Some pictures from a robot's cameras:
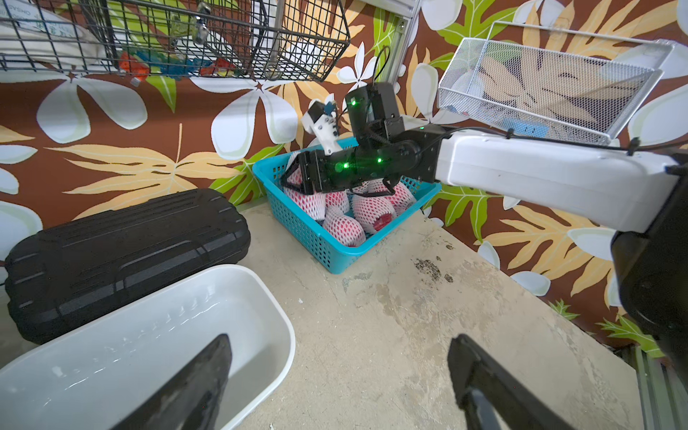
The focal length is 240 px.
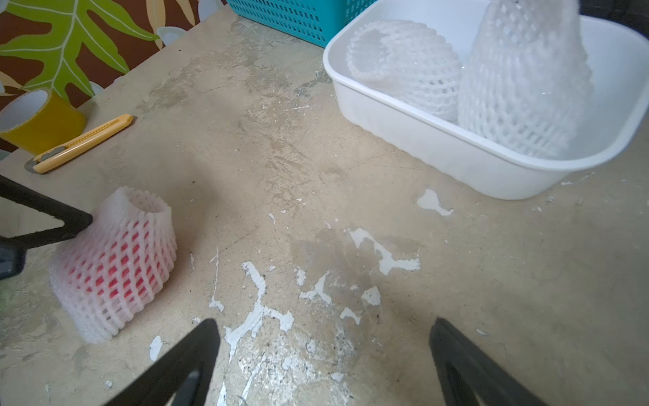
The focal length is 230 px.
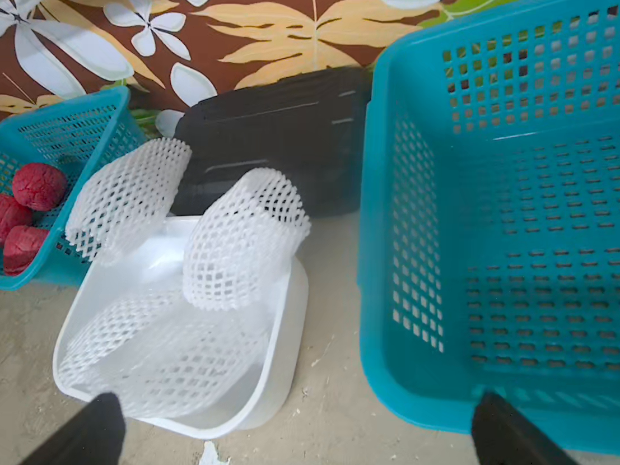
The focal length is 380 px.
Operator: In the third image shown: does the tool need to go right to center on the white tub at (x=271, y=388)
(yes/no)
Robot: no
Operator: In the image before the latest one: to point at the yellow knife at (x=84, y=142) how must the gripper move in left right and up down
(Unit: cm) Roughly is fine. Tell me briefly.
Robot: 35cm to the left and 1cm up, then it's aligned.
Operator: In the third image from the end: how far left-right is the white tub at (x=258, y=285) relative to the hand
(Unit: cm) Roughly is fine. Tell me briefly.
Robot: Should be 11cm to the left.
